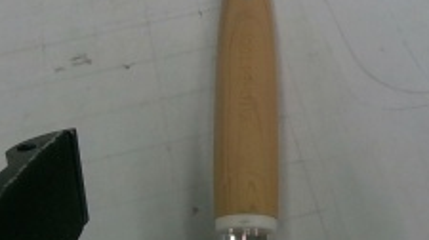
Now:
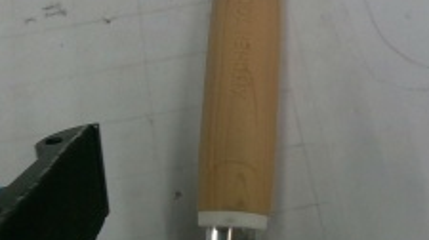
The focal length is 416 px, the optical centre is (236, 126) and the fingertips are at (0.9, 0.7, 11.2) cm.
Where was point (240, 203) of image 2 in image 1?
[252, 207]
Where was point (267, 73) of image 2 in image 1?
[268, 99]
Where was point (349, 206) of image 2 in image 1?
[347, 211]
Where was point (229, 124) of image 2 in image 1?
[239, 142]
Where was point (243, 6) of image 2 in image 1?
[243, 47]
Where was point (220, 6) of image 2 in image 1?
[224, 48]
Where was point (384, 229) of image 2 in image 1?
[379, 229]
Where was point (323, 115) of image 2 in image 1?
[317, 135]
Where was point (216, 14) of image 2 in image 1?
[221, 55]
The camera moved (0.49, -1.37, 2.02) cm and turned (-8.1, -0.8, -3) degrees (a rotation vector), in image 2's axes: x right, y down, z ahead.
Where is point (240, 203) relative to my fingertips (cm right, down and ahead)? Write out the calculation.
Same point in image 1: (252, 207)
Lens distortion: small
Corrected for the turn = (252, 207) rotated by (8.1, 0.8, 3) degrees = (255, 148)
Disparity in y = 148 - 203 = -55 px
Pixels from centre = 148 - 126 = 22 px
Depth = (focal length * move down - pixels from centre * move ahead) / disparity = (416 * (-1.37) - 22 * 2.02) / (-55) = (-569.92 - 44.44) / (-55) = -614.36 / (-55) = 11.2 cm
Right of the camera = (x - centre x) * depth / focal length = (240 - 236) * 11.2 / 416 = 0.1 cm
Down from the camera = (y - centre y) * depth / focal length = (203 - 126) * 11.2 / 416 = 2.1 cm
From the fingertips = (right, down, depth) - fingertips = (0.1, 2.1, 11.2) - (0.9, 0.7, 11.2) = (-0.8, 1.4, 0.0) cm
Between the fingers? maybe
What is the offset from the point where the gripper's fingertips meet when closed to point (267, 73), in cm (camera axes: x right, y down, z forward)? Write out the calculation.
Same point in image 1: (268, 99)
Lens distortion: small
Corrected for the turn = (268, 99) rotated by (8.1, 0.8, 3) degrees = (277, 41)
Disparity in y = 41 - 73 = -32 px
Pixels from centre = 41 - 126 = -85 px
Depth = (focal length * move down - pixels from centre * move ahead) / disparity = (416 * (-1.37) - (-85) * 2.02) / (-32) = (-569.92 - (-171.7)) / (-32) = -398.22 / (-32) = 12.4 cm
Right of the camera = (x - centre x) * depth / focal length = (267 - 236) * 12.4 / 416 = 0.9 cm
Down from the camera = (y - centre y) * depth / focal length = (73 - 126) * 12.4 / 416 = -1.6 cm
From the fingertips = (right, down, depth) - fingertips = (0.9, -1.6, 12.4) - (0.9, 0.7, 11.2) = (0.0, -2.3, 1.2) cm
Between the fingers? no
